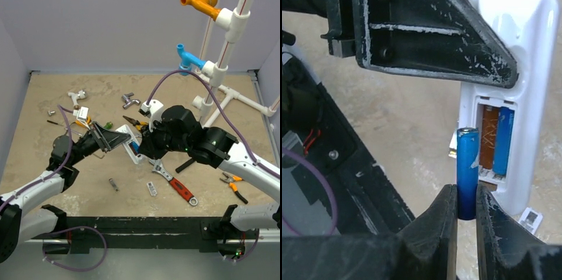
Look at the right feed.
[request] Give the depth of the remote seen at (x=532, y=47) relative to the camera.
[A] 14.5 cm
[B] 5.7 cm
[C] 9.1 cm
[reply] [A]
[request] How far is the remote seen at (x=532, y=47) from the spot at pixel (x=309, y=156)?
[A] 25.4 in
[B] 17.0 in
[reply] [B]
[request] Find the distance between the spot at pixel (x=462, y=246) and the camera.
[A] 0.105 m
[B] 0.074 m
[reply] [B]
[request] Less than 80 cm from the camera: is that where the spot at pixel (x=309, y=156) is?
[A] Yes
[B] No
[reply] [A]
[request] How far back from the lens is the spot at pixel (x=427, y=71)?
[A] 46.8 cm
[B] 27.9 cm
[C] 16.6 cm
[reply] [C]
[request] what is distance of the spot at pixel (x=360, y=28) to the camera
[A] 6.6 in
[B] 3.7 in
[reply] [A]
